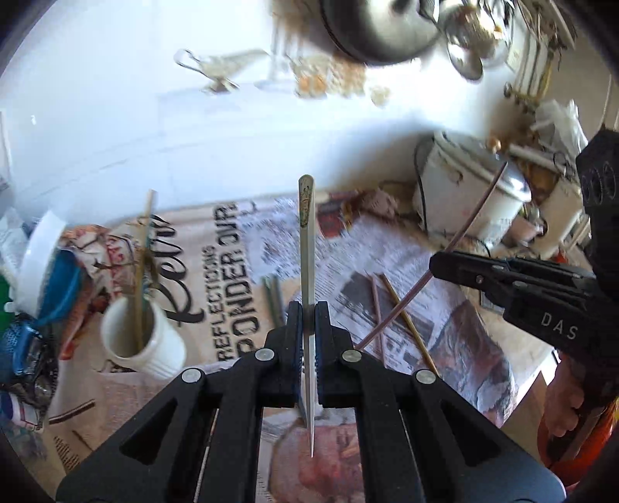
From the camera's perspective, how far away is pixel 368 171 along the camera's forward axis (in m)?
0.49

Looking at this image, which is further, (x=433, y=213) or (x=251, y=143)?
(x=433, y=213)

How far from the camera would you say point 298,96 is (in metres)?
0.32

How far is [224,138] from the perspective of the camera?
0.33 metres

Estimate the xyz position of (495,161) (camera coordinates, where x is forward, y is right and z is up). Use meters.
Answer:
(0.334, 0.358, 0.169)

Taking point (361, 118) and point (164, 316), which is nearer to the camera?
point (164, 316)

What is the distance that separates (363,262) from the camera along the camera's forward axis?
416mm

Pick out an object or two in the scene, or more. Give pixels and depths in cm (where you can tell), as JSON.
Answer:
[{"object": "white cup", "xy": [148, 340]}, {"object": "pink chopstick", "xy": [464, 232]}, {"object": "white chopstick", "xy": [306, 240]}, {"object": "newspaper", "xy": [240, 271], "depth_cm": 37.3}]

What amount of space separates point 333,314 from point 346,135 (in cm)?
31.8

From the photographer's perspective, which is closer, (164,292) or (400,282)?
(164,292)

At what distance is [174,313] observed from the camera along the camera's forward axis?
0.30 meters

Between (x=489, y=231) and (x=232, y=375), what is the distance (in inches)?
19.40

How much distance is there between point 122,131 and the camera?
0.794 feet

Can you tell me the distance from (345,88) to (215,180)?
274 millimetres

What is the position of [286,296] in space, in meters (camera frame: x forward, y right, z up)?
(0.353, -0.035, -0.072)

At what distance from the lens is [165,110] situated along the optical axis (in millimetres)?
256

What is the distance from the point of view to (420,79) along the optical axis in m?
0.35

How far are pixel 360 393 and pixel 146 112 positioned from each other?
0.40 meters
